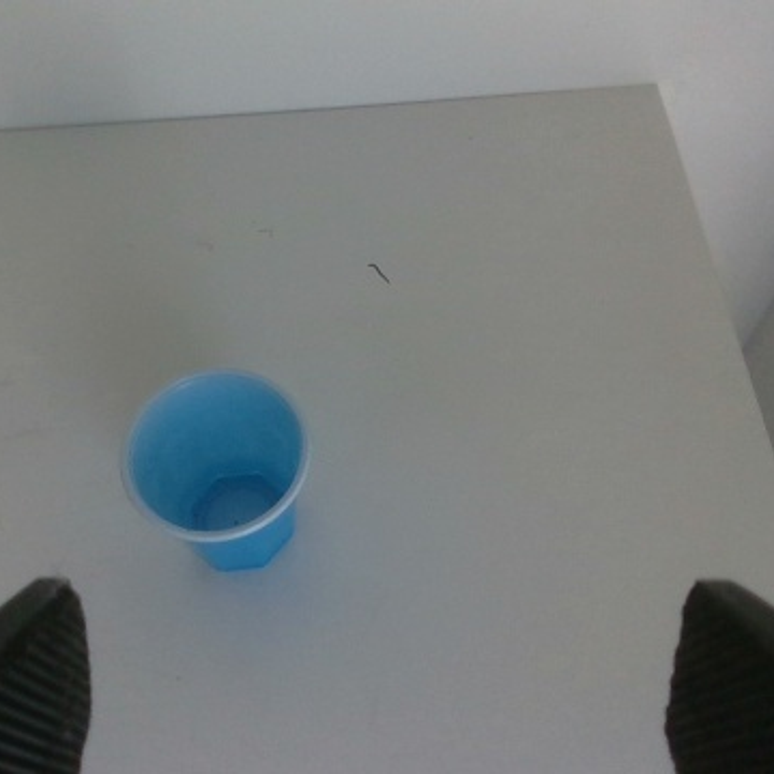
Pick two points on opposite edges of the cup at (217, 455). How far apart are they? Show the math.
Real size ≈ 7.1 cm
Endpoints: (147, 402), (292, 513)
Apparent size = √((292 - 147)² + (513 - 402)²) = 183 px
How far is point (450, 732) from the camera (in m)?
0.396
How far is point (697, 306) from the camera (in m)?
0.487
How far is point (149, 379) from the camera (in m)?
0.484
